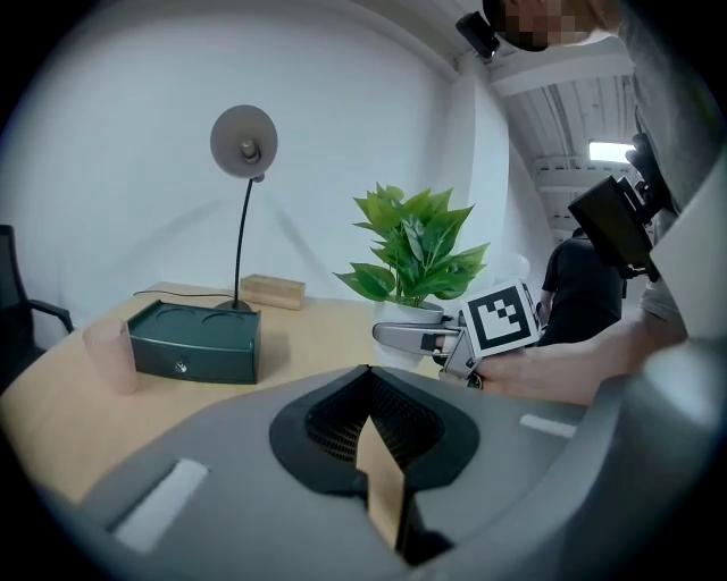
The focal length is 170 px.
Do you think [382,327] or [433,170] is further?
[433,170]

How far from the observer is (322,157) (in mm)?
689

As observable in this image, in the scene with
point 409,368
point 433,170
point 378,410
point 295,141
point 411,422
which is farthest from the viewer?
point 433,170

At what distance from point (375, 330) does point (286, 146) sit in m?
0.88

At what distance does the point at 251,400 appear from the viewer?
6.3cm

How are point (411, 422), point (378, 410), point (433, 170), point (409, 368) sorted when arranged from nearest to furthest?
point (411, 422) < point (378, 410) < point (409, 368) < point (433, 170)

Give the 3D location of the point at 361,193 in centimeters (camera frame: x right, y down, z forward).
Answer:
(-1.6, -49.3, 81.9)

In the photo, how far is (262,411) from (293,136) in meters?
0.97

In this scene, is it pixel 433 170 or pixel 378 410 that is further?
pixel 433 170

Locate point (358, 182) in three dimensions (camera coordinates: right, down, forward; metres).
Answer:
(-0.033, -0.548, 0.796)

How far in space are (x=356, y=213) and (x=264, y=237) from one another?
1.501 feet

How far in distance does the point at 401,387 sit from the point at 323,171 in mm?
905

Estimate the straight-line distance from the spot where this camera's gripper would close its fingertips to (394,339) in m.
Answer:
0.10

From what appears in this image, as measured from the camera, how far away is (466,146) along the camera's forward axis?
85.0cm

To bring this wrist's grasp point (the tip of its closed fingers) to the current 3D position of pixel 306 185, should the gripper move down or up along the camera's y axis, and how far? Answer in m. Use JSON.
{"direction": "up", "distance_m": 0.531}

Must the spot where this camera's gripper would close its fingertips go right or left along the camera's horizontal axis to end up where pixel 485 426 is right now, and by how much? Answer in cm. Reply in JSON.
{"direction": "right", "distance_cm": 3.6}

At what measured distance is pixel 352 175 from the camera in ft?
2.54

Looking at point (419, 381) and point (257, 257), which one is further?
point (257, 257)

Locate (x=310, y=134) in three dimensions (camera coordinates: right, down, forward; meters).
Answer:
(-0.256, -0.733, 0.629)

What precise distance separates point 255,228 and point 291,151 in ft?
1.28

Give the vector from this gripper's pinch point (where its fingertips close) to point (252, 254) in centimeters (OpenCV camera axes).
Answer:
(-50.3, -20.4, 56.3)

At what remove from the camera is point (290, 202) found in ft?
2.26

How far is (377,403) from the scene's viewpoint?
0.303 ft

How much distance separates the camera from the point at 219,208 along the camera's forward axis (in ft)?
1.80

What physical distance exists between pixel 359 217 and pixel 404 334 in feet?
2.55

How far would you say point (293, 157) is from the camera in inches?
24.94

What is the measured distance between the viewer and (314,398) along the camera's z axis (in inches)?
2.65
